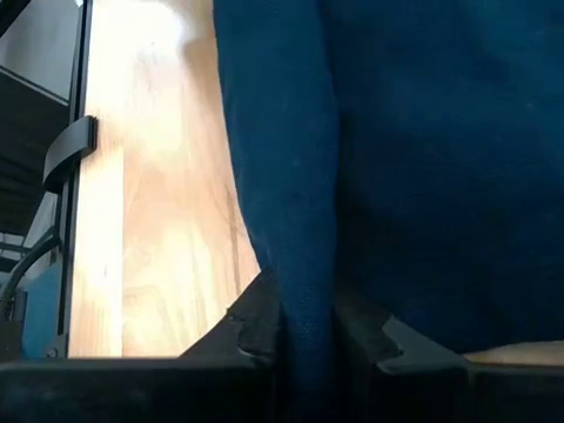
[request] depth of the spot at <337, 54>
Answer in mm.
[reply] 147 millimetres.
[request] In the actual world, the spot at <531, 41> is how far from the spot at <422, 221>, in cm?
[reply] 6.8 centimetres.
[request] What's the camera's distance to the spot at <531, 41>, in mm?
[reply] 125 millimetres.
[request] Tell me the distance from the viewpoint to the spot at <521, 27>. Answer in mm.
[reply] 127 millimetres.
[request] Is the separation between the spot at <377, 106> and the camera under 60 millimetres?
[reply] No.
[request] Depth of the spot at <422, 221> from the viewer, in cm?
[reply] 12.3 centimetres.
